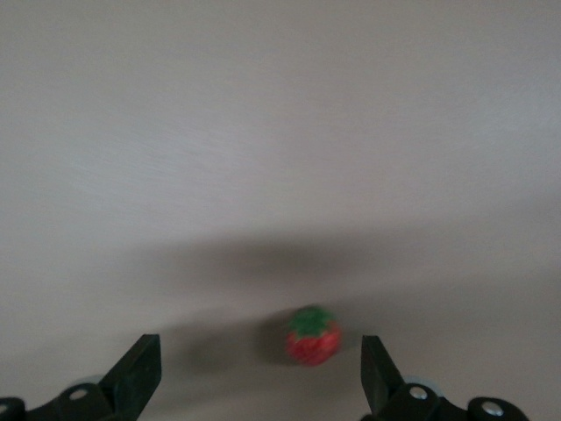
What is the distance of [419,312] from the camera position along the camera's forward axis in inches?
9.06

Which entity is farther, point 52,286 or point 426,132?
point 426,132

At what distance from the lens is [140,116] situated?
20.4cm

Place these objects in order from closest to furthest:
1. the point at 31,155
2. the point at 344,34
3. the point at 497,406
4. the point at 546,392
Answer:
the point at 497,406 → the point at 31,155 → the point at 344,34 → the point at 546,392

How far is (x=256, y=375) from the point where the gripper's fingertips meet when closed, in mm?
66

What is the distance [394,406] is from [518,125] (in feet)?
0.741

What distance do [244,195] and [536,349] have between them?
0.236 metres

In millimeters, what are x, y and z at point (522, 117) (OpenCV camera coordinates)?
(169, -69, 237)

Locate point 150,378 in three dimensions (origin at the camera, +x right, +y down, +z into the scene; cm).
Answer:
(-5.5, 6.8, 13.9)

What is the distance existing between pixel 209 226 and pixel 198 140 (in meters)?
0.053

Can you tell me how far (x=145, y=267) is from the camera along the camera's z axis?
0.205 meters

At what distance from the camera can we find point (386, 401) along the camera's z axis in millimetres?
113

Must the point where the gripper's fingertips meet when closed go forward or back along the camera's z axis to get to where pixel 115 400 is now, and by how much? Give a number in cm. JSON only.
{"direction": "back", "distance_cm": 5.3}

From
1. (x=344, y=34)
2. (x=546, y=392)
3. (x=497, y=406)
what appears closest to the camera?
(x=497, y=406)

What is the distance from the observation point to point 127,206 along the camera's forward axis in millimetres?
204

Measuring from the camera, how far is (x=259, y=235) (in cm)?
21.5

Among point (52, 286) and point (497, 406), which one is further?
point (52, 286)

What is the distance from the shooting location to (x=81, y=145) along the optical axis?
0.655ft

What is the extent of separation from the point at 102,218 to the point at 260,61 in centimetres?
13.6

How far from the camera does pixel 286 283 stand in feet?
0.714

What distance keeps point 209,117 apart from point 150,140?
1.50 inches

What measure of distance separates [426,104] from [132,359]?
22.3 centimetres

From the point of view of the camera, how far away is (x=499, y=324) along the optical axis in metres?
0.238

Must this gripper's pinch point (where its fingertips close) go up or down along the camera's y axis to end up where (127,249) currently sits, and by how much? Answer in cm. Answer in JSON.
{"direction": "up", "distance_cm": 4.1}

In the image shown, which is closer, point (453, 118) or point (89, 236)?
point (89, 236)

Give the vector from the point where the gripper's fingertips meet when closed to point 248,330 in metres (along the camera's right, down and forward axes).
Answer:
(-0.012, 0.011, 0.050)

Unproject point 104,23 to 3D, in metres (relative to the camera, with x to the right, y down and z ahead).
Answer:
(-0.106, -0.114, 0.200)
